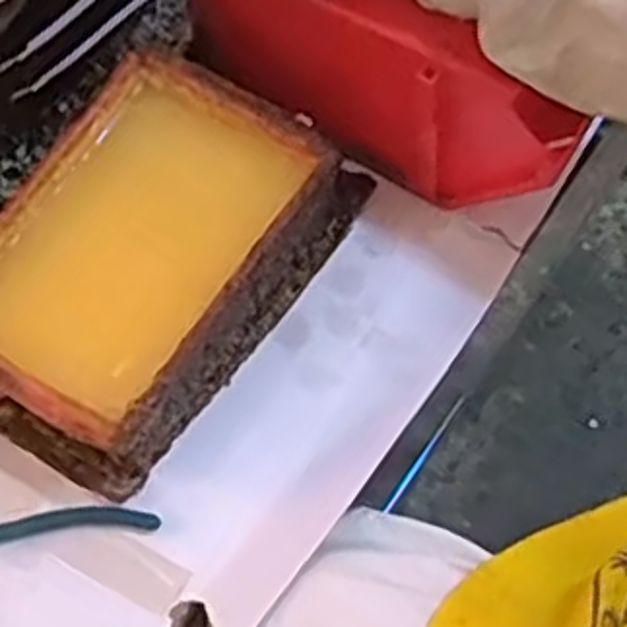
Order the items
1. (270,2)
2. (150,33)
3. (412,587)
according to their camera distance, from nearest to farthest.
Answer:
(412,587) → (270,2) → (150,33)

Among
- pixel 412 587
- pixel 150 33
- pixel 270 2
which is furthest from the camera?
pixel 150 33

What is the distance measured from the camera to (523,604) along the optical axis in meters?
0.526

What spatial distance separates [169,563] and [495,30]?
0.304 metres

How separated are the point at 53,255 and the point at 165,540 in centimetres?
15.9

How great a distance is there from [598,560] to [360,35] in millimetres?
306

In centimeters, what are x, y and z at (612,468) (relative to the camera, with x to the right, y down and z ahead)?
(38.6, 20.0, 137.5)

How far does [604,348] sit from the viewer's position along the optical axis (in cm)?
143.0

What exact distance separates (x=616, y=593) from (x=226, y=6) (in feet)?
1.221

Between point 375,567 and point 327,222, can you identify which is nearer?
point 375,567

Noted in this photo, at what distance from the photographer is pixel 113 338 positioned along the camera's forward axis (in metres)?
0.569

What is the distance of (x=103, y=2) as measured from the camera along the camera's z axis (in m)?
0.578

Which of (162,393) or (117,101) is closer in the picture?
(162,393)

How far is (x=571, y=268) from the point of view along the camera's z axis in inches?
58.33

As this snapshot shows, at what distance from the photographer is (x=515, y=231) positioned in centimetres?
62.2

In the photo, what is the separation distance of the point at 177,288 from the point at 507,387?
0.868 meters

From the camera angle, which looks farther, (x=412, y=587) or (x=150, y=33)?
(x=150, y=33)

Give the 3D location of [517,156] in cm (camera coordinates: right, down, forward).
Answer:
(10.4, -8.0, 56.0)

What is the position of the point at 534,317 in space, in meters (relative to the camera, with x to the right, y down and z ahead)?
(0.297, 0.005, 1.450)

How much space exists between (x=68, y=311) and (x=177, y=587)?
0.153m

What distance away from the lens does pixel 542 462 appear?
1.374 metres

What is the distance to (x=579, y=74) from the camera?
51.0 centimetres

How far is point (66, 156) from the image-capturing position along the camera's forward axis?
595 millimetres
